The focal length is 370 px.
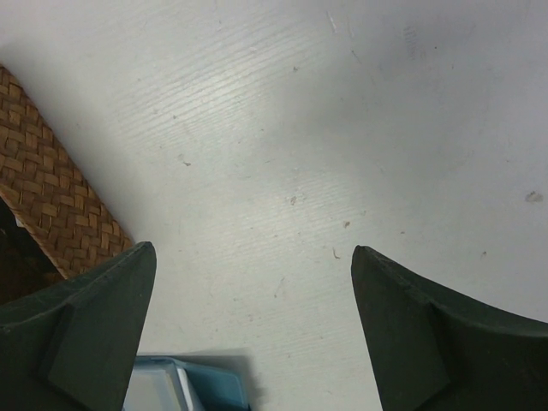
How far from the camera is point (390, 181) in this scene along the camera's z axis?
10.86 inches

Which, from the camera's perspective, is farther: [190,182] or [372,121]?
[190,182]

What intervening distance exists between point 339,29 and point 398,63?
0.045 meters

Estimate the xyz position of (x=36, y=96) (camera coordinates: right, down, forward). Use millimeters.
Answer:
(-183, -84, 277)

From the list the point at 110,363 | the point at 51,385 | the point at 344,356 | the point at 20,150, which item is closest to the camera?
the point at 51,385

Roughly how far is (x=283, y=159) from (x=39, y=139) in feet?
0.597

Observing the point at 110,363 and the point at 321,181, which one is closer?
the point at 110,363

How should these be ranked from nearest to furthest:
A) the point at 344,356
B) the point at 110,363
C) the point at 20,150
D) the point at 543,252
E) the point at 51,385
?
1. the point at 51,385
2. the point at 110,363
3. the point at 20,150
4. the point at 543,252
5. the point at 344,356

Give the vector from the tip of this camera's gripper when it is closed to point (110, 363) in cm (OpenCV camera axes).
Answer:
(-3.7, 2.6, -4.8)

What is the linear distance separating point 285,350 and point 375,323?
0.251 meters

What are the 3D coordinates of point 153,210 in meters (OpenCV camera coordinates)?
(-0.100, 0.004, 0.306)

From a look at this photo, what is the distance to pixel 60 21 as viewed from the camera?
0.834 ft

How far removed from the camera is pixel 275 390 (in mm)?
371

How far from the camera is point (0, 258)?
31.4 centimetres

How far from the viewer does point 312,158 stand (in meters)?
0.275

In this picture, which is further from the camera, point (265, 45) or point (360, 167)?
point (360, 167)

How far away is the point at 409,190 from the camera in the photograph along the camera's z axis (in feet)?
0.908

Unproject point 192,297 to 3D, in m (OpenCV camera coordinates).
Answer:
(-0.075, 0.084, 0.337)

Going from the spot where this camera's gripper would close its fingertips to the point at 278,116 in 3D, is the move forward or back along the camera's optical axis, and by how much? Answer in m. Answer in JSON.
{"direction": "forward", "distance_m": 0.117}

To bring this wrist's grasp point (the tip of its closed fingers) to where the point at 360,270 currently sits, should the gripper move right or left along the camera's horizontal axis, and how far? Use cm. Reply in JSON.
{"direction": "right", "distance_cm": 4.0}

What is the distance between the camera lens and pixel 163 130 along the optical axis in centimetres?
27.8

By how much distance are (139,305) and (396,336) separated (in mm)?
84

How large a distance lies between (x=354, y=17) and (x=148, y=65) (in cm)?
14.4

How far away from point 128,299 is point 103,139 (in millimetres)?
209

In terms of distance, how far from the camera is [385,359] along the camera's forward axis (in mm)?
111

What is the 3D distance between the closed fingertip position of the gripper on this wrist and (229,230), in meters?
0.159

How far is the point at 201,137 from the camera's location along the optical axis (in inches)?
10.92
